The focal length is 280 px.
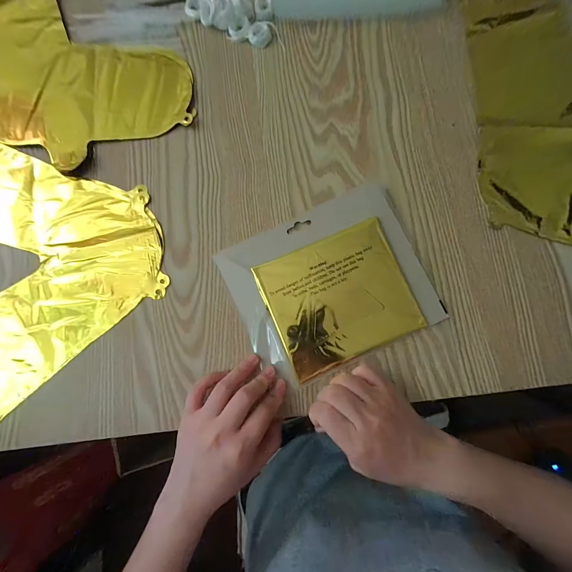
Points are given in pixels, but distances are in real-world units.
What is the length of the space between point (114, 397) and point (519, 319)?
0.42m

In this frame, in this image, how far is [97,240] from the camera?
311mm

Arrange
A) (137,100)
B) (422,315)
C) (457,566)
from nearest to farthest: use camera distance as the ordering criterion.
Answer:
(457,566)
(422,315)
(137,100)

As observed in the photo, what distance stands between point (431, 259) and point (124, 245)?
13.01 inches

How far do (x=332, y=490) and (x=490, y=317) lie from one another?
25.1 centimetres

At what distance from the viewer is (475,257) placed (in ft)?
0.99

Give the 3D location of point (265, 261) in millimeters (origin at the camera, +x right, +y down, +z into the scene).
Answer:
(-21, -26, 299)

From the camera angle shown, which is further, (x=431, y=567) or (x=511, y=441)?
(x=511, y=441)

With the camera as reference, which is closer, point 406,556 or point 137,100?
point 406,556

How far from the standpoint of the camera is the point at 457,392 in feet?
0.92

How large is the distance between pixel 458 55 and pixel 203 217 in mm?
364

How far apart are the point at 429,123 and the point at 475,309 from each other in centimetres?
21.8

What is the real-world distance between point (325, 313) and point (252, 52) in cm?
32.8

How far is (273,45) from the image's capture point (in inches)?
13.67

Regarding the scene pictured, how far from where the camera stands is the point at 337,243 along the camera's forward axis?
0.971ft

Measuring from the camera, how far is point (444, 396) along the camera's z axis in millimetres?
280

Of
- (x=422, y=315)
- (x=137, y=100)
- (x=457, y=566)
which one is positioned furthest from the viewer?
(x=137, y=100)

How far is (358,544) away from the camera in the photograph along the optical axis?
24.1cm

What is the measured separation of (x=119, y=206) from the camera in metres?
0.32

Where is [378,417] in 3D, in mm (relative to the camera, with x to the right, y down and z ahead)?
(75, 107, 231)

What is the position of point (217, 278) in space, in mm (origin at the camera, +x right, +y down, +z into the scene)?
(-73, -8, 303)

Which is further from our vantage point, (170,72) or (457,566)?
(170,72)

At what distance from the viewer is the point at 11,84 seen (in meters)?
0.34
